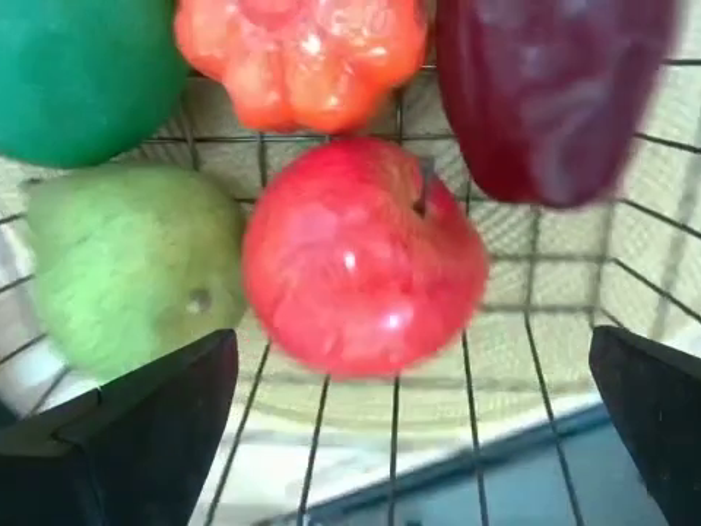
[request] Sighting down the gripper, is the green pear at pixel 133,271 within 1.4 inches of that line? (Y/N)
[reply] N.
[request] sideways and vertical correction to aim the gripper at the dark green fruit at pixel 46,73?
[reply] Left 4.0 inches / up 2.4 inches.
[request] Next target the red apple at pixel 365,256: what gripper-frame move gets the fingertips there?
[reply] Left 0.5 inches / up 0.6 inches / forward 1.0 inches.
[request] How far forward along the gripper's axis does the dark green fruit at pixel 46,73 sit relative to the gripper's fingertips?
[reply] 1.8 inches.
